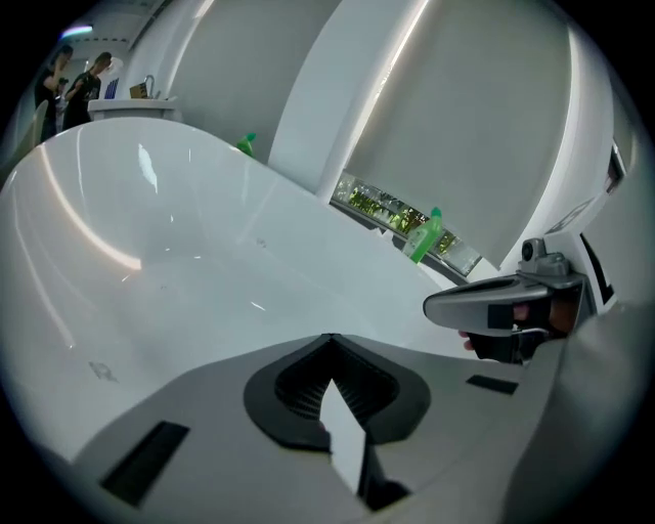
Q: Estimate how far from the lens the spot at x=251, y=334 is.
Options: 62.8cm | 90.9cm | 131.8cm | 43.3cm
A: 43.3cm
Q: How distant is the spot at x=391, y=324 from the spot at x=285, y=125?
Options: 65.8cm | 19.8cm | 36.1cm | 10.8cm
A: 65.8cm
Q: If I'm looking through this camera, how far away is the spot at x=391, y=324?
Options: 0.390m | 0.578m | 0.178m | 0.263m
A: 0.390m
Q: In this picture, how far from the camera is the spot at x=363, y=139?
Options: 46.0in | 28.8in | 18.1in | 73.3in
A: 18.1in
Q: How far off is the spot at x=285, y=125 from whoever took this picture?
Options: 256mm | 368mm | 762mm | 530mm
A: 368mm
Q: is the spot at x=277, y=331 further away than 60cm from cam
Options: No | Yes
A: No
